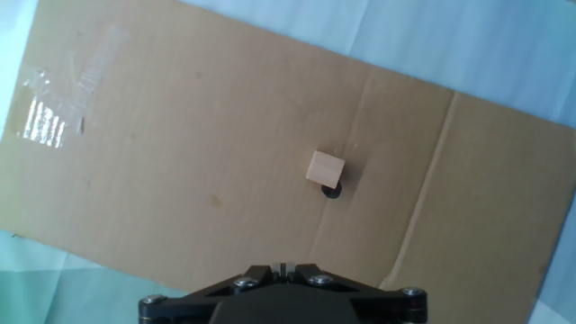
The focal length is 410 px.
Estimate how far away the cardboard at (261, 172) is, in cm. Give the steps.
Real size ~ 57.5 cm
Edge pixels: (16, 93), (547, 264)
Apparent size = sqrt((547 - 16)**2 + (264 - 93)**2) = 558 px
Depth = focal length * real size / apparent size = 410 * 57.5 / 558 = 42.2 cm
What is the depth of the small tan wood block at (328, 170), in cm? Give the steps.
Real size ~ 3.1 cm
Edge pixels: (309, 164), (340, 174)
Apparent size = sqrt((340 - 309)**2 + (174 - 164)**2) = 33 px
Depth = focal length * real size / apparent size = 410 * 3.1 / 33 = 38.5 cm
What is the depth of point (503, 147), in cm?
40.8
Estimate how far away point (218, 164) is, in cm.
42.1
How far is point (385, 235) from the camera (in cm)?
41.7
